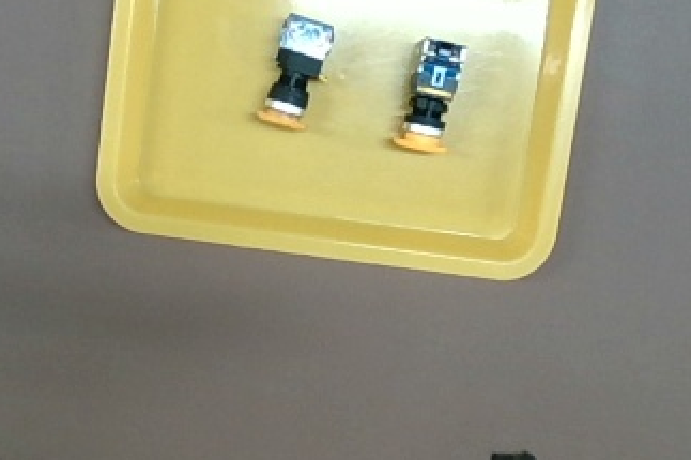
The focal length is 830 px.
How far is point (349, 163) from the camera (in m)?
0.62
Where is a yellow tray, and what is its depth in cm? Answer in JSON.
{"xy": [191, 78], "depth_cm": 61.3}
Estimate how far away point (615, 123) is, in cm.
60.9
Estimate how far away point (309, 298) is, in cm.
62.7
